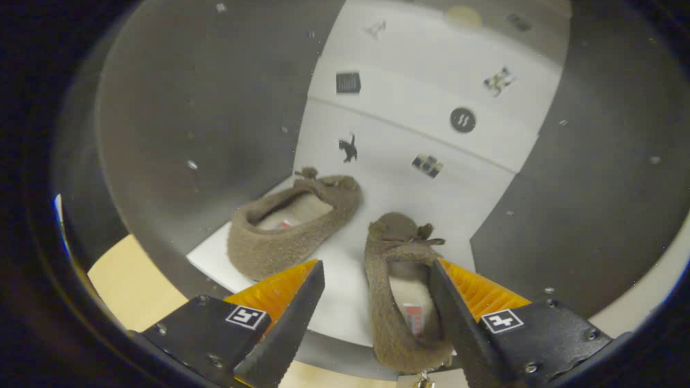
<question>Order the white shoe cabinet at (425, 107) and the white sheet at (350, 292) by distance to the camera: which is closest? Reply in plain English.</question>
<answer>The white sheet, it seems.</answer>
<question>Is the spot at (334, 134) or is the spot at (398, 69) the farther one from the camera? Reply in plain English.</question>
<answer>The spot at (334, 134) is deeper.</answer>
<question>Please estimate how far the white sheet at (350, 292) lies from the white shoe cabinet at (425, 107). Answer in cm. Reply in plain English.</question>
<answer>Roughly 28.8 cm in a straight line.</answer>
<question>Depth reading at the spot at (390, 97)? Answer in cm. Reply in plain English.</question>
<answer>The camera is 28.7 cm from the spot at (390, 97).</answer>
